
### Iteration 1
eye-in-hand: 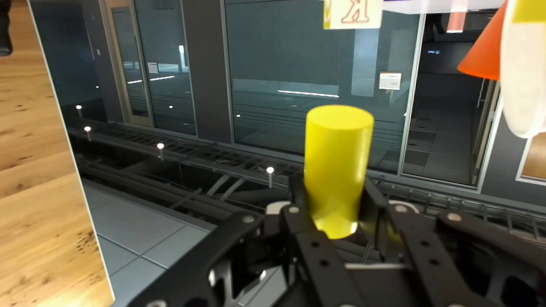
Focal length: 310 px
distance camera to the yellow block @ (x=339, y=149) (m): 0.13
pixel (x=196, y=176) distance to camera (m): 4.22
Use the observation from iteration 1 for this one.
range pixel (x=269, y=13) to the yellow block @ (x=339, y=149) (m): 3.67

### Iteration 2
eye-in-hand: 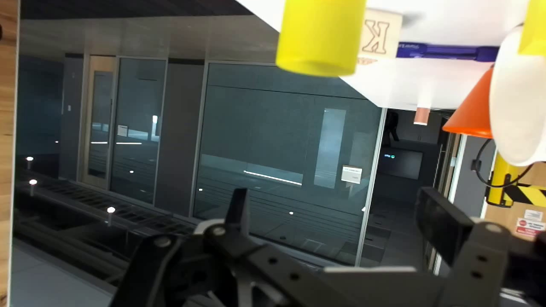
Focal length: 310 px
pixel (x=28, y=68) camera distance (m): 3.89
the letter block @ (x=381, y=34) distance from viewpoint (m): 0.20
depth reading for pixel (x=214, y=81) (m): 3.78
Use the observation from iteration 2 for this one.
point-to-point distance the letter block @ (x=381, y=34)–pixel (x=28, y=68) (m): 4.94
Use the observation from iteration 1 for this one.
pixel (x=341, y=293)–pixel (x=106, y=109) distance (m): 5.49
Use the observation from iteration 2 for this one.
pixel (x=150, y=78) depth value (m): 4.01
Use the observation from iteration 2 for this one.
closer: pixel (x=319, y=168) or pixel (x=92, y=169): pixel (x=319, y=168)
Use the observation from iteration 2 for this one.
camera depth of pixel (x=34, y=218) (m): 4.14
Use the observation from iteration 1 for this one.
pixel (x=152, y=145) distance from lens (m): 4.71
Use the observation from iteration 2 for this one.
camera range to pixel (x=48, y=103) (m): 4.21
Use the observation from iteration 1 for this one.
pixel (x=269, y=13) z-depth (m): 3.45
